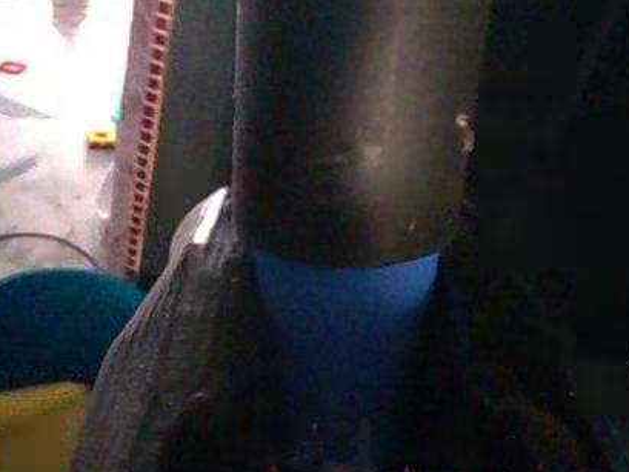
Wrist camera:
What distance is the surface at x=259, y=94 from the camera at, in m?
It's about 0.060 m away.
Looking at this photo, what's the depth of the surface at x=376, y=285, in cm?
6.4 cm.
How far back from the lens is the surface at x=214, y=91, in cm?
Estimated at 79.7 cm.
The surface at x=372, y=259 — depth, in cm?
Around 6.3 cm.
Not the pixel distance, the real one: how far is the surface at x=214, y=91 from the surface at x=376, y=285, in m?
Close to 0.770 m.
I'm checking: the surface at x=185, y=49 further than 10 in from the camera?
Yes
